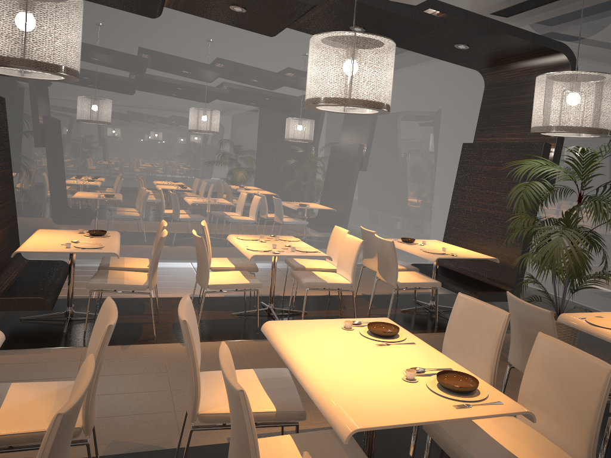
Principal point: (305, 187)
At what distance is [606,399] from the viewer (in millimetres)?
2105

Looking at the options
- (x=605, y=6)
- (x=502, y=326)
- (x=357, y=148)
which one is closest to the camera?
(x=502, y=326)

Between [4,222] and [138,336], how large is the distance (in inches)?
62.1

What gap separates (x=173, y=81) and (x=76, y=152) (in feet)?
5.11

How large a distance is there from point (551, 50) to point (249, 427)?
5145 mm

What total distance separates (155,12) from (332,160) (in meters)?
3.55

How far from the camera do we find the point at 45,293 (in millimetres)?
4160

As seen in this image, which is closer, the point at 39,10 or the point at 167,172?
the point at 39,10

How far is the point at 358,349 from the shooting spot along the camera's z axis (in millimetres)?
2501

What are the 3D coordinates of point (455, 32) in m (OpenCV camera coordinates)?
(1.55, -1.60, 5.46)

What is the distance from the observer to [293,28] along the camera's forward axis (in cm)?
590

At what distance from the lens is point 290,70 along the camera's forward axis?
7612mm

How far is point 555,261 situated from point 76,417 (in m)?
3.63

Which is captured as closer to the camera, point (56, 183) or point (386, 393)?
point (386, 393)

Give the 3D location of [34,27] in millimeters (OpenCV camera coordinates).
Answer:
(-1500, -884, 2918)

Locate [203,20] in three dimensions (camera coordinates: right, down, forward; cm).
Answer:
(-139, -227, 716)

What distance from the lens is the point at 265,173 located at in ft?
24.9

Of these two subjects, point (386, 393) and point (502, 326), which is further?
point (502, 326)

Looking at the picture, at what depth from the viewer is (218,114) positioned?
732cm

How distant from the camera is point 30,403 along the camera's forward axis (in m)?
2.28

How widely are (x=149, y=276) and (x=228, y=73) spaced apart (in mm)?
3745

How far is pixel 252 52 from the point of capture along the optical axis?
7.41 metres

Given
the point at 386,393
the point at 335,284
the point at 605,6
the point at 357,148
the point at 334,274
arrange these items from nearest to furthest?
the point at 386,393, the point at 335,284, the point at 334,274, the point at 605,6, the point at 357,148
